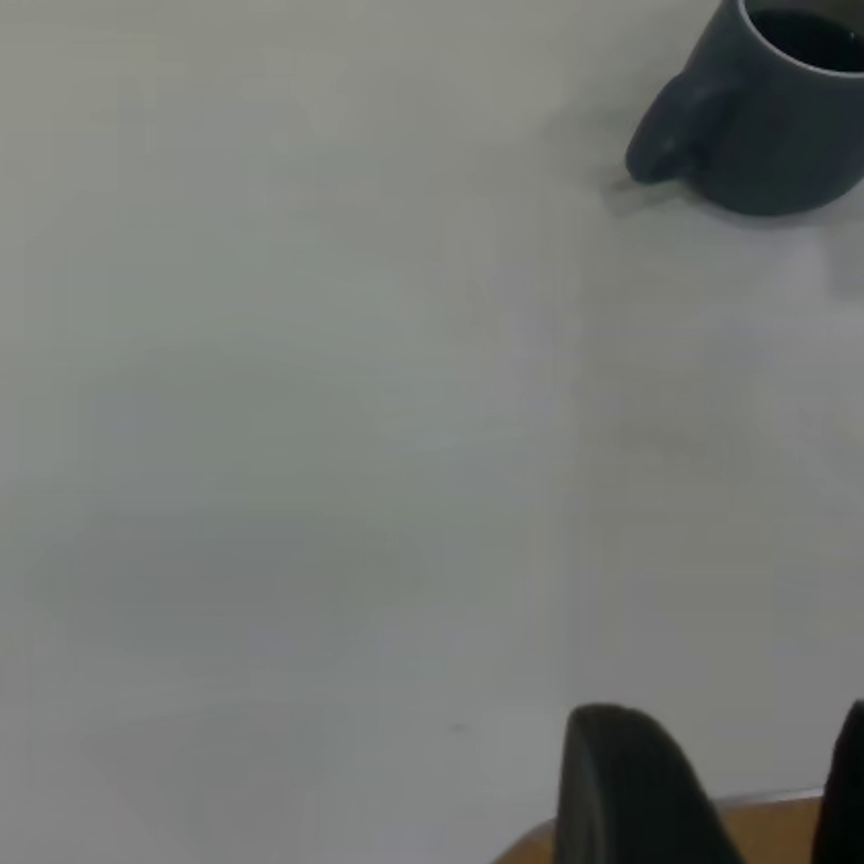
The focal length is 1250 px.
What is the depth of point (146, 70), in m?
0.616
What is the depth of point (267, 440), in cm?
52.6
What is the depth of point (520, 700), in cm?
47.5
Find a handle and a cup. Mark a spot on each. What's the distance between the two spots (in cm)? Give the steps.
Handle: pixel (684, 118), depth ≈ 53.1 cm
Cup: pixel (778, 113), depth ≈ 52.0 cm
Difference across the image ≈ 3.5 cm
Depth difference = 53.1 − 52.0 = 1.1 cm
Total distance = √(difference across the image² + depth difference²) = √(3.5² + 1.1²) = 3.7 cm
